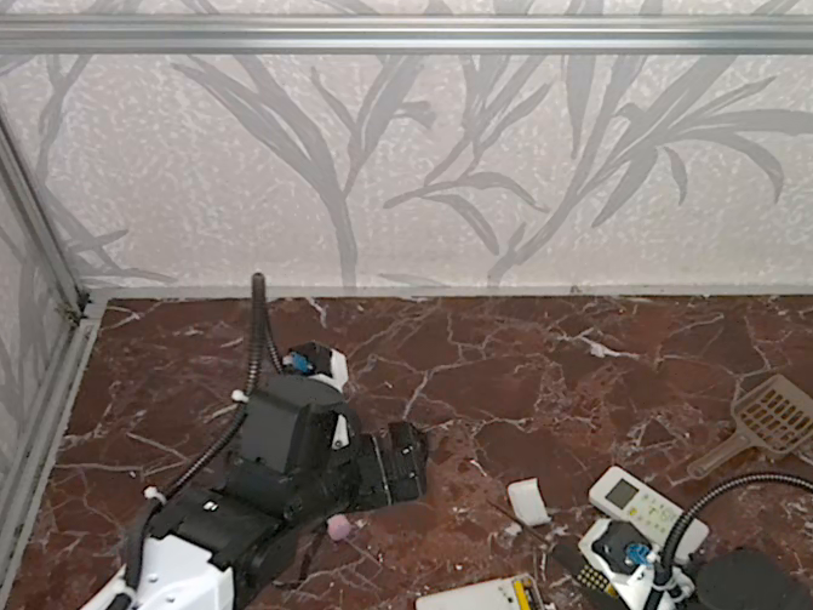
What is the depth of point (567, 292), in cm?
128.0
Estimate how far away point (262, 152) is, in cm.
111.3
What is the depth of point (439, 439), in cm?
109.5
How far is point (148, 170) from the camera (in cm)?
113.3
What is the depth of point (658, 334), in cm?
121.3
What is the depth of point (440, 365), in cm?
117.1
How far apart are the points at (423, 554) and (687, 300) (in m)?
0.542
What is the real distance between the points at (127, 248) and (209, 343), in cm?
18.2
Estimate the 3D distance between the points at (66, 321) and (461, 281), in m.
0.569
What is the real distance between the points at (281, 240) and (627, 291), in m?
0.487
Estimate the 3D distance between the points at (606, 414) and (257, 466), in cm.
59.2
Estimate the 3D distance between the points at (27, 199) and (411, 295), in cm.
50.6
